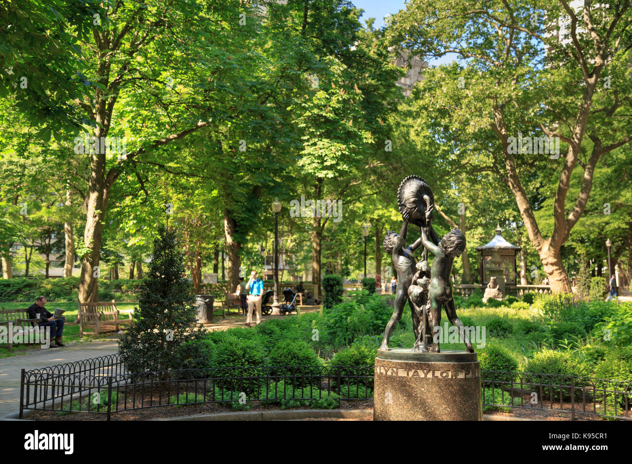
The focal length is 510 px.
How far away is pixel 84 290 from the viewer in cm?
1778

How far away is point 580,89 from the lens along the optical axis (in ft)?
71.4

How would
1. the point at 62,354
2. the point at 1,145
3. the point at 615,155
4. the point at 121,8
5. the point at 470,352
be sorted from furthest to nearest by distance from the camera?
1. the point at 615,155
2. the point at 1,145
3. the point at 121,8
4. the point at 62,354
5. the point at 470,352

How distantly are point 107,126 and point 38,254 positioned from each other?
42515 millimetres

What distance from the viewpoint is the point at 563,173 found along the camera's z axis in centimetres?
2112

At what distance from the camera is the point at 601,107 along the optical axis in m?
24.4

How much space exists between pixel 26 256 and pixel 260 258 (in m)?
21.0

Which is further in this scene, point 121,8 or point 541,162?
point 541,162

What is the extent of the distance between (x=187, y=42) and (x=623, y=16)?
655 inches

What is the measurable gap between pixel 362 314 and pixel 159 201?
13.5 metres

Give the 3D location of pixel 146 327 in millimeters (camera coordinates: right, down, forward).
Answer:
(-2718, 1541, 8211)

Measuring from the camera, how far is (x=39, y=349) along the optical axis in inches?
553

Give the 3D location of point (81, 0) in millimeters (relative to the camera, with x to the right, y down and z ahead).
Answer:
(-4328, -4283, 9461)

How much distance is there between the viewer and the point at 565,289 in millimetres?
21578

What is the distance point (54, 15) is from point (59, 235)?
151 ft

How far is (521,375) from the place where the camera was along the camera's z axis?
315 inches

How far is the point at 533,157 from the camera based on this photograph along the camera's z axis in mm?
26344

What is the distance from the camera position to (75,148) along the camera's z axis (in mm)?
18781

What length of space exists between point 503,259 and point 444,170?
582cm

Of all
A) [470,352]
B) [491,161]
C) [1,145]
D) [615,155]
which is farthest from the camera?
[615,155]

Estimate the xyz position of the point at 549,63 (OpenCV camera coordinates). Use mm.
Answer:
(10071, -7278, 22109)

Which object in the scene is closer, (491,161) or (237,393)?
(237,393)

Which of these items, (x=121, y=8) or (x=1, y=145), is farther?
(x=1, y=145)
